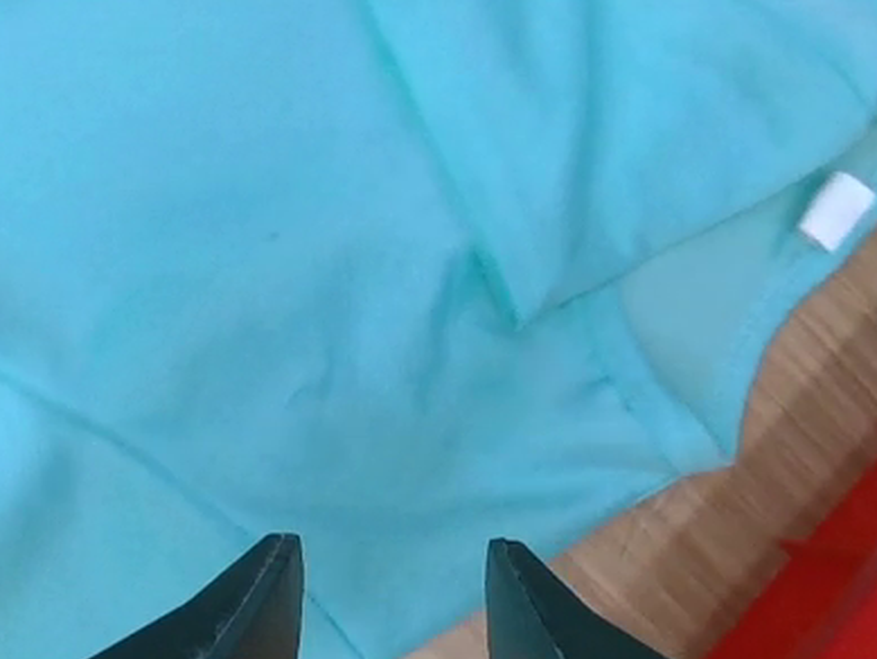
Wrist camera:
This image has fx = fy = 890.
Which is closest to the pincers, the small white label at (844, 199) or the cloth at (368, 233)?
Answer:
The cloth
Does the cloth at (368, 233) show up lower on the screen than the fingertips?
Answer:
No
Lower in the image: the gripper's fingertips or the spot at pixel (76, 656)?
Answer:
The spot at pixel (76, 656)
